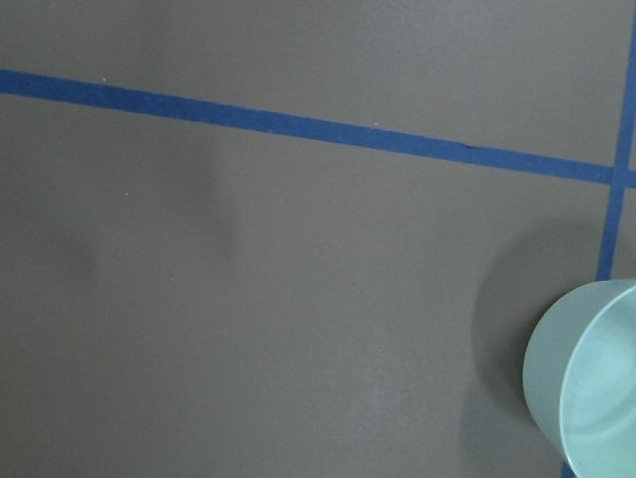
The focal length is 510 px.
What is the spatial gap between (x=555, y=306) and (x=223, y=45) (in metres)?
0.218

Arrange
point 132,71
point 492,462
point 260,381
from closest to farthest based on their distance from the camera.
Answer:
1. point 132,71
2. point 260,381
3. point 492,462

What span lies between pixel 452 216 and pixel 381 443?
0.126 meters

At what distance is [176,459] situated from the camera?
249 millimetres

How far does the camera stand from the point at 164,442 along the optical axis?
0.809 feet

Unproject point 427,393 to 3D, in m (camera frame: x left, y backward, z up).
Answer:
(-0.059, -0.278, -0.083)

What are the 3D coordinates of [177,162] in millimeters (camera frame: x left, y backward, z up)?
(64, -233, 35)

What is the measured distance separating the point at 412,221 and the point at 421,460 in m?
0.131

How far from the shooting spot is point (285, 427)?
26.1 cm

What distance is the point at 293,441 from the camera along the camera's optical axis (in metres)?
0.262

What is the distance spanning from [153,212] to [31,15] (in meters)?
0.096

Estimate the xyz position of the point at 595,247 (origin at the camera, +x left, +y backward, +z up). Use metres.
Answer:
(-0.157, -0.292, -0.005)

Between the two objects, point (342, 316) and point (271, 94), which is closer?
point (271, 94)

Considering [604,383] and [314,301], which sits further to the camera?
[604,383]

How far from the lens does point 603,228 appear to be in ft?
0.957

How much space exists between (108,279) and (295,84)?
0.126 meters

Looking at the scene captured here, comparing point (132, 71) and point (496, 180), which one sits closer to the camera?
point (132, 71)

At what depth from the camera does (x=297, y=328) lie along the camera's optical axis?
256 mm

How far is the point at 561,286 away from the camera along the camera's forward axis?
0.289 metres

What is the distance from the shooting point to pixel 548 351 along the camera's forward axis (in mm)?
261

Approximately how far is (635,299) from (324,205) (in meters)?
0.186

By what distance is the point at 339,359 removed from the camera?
0.263 meters

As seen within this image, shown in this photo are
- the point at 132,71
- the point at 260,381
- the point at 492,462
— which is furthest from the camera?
the point at 492,462
